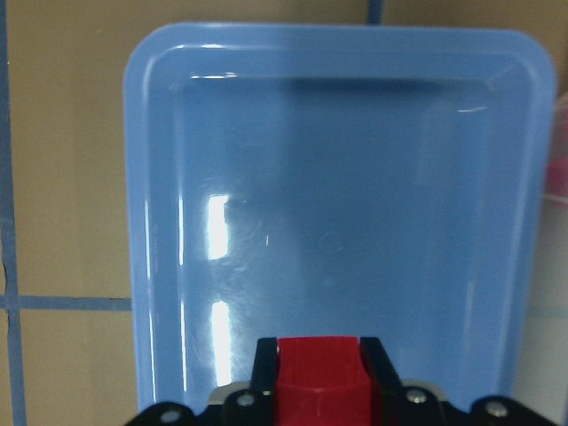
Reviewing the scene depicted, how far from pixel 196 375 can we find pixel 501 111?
285 millimetres

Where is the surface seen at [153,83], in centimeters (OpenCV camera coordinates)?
(-7.9, -7.8, 24.5)

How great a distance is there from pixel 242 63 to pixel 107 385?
0.813 ft

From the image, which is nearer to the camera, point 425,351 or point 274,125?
point 274,125

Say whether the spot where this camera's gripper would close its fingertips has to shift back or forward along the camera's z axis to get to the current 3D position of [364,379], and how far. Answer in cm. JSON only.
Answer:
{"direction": "back", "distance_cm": 3.9}

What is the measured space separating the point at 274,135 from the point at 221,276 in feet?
0.347

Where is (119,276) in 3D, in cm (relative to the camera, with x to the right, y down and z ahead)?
(-11.7, 4.3, 28.9)

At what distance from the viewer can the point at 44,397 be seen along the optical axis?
0.302 metres

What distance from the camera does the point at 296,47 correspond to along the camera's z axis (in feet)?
0.811

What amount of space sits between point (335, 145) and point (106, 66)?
15.8cm

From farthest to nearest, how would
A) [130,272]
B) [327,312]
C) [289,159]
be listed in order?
[327,312] > [289,159] > [130,272]

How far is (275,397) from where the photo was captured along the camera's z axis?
11.2 cm

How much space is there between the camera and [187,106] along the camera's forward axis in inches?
10.66

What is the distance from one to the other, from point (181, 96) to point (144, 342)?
16.3 centimetres

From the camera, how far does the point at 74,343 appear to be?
0.295 meters

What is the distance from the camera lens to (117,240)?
284 mm

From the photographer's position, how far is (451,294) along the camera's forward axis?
0.996ft

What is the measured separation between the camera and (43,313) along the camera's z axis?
29.1 centimetres

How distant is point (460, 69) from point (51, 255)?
0.300 meters

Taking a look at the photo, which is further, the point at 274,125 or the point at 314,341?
the point at 274,125

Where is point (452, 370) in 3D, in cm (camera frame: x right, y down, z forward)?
(12.7, 11.9, 31.4)

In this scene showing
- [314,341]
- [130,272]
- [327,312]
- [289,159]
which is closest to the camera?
[314,341]

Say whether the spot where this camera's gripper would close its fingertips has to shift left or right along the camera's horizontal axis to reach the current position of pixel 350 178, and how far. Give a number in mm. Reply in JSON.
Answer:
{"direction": "right", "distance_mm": 32}

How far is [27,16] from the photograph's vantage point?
0.258 meters

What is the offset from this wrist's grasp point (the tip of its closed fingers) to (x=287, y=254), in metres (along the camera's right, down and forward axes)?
(-0.011, -0.029, 0.133)

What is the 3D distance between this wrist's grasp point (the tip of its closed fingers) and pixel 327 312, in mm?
144
